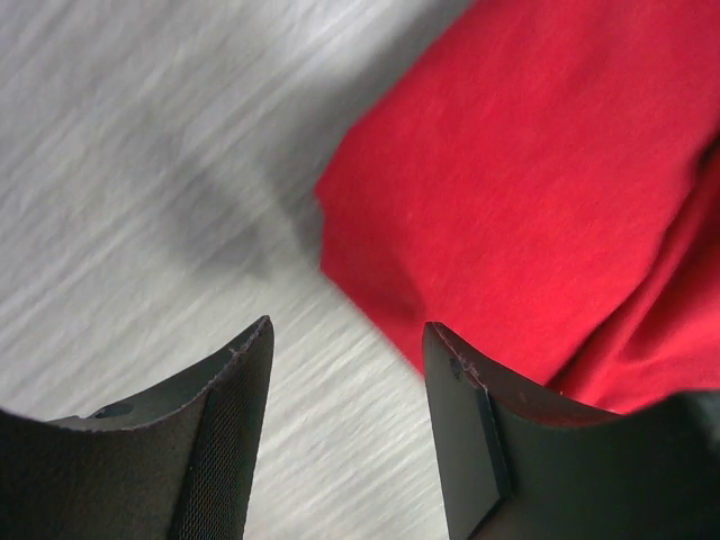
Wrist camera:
### Under 1.6 inches from my fingertips to the red cloth located at 523,199?
(A) No (B) Yes
(A) No

